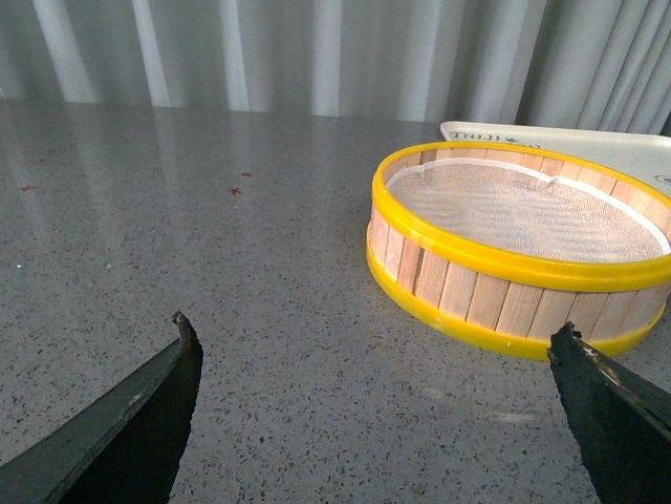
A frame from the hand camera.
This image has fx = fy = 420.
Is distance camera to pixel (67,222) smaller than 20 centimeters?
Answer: No.
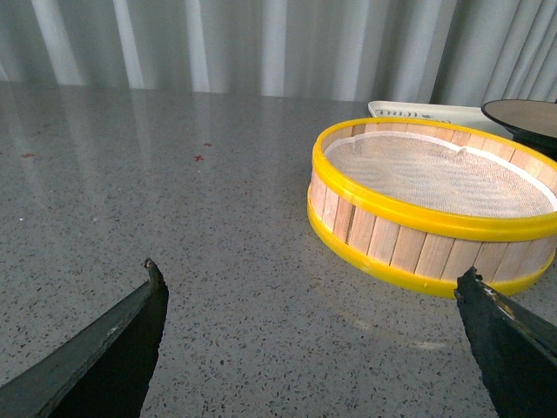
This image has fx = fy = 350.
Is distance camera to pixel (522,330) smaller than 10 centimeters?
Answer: Yes.
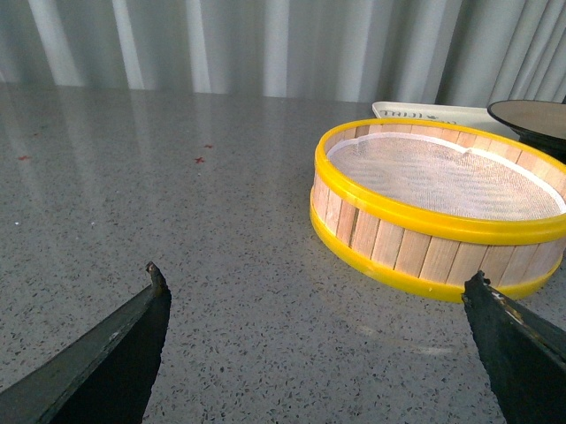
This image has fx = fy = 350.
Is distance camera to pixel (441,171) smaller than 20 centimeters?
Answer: No.
